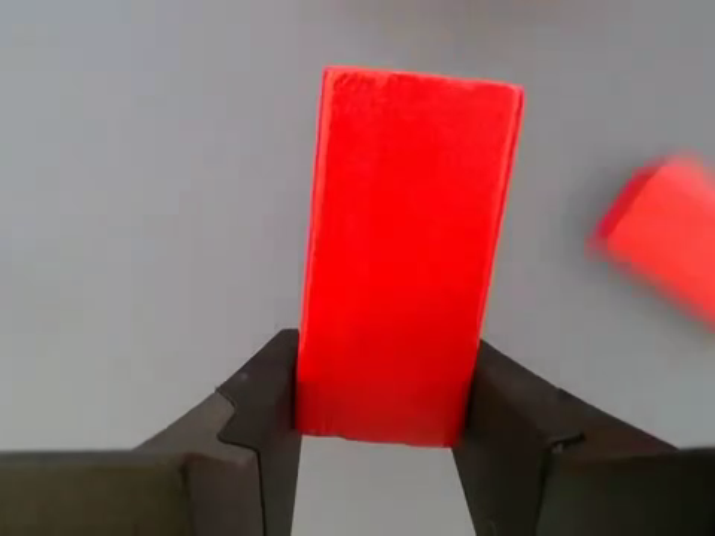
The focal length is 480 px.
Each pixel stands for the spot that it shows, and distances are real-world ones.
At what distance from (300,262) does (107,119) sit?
8.7 centimetres

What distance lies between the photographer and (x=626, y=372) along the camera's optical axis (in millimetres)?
177

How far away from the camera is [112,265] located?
171 mm

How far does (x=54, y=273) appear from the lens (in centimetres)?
17.1

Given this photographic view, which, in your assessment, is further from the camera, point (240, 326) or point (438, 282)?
point (240, 326)

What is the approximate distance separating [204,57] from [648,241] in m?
0.163

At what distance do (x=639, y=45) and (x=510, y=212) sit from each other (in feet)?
0.237

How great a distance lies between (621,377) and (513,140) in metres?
0.136

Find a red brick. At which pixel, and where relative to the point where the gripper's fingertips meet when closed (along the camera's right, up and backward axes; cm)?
(407,255), offset (0.5, 2.2, 3.1)

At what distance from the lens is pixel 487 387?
78mm

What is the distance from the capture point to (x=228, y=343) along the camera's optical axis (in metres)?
0.173

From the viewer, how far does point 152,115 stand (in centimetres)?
16.9

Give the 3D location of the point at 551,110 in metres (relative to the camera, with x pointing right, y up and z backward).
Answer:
(0.068, 0.055, -0.173)

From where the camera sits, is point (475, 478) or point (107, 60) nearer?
point (475, 478)

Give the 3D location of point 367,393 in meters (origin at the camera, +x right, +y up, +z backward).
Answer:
(0.002, -0.022, -0.084)

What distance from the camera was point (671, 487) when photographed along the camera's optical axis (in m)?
0.042

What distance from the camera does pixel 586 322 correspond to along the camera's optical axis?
176mm
